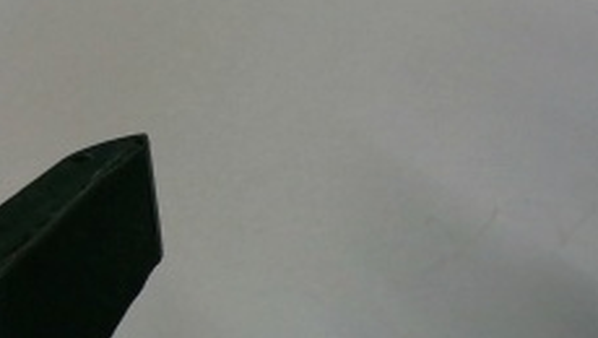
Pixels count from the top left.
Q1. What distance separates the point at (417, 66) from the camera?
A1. 18.5 centimeters

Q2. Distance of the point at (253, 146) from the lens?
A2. 18.9 centimeters

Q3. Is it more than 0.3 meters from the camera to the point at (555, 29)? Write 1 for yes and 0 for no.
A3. 0

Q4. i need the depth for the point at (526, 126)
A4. 15.8 centimeters

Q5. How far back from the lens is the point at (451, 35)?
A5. 18.8 centimeters

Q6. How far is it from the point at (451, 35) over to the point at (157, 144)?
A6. 10.9 centimeters

